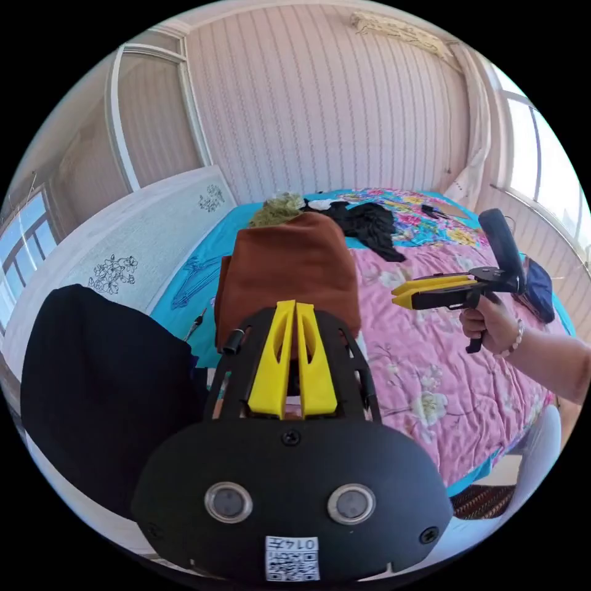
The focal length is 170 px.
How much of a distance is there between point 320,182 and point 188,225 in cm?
137.1

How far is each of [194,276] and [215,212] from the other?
0.790m

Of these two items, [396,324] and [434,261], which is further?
[434,261]

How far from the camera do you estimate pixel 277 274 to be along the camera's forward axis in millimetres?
348

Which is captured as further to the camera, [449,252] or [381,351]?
[449,252]

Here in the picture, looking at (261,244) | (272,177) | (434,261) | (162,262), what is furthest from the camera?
(272,177)

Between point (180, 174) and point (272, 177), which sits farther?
point (272, 177)

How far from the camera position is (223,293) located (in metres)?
0.347

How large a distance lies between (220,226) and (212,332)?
1.049m

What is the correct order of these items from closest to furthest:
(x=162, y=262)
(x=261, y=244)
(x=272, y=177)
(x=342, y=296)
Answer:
(x=342, y=296), (x=261, y=244), (x=162, y=262), (x=272, y=177)

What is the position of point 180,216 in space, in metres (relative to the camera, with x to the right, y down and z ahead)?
(-0.764, -0.554, 0.889)

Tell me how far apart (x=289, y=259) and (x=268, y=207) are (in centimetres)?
101.5

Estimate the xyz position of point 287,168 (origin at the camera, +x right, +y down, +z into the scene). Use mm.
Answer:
(-112, -1354, 1463)

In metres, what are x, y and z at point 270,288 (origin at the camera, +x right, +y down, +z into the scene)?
(-0.054, -0.027, 0.338)

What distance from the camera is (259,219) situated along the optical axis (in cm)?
106.5

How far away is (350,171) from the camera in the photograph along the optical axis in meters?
1.468

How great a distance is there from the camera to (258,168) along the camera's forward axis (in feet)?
4.735

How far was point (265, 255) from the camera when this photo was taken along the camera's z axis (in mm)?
375

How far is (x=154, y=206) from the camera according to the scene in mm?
688

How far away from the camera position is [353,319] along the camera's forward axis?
30.7 centimetres

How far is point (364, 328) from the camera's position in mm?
480

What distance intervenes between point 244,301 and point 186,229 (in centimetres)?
100.8

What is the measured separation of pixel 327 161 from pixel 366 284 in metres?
1.583
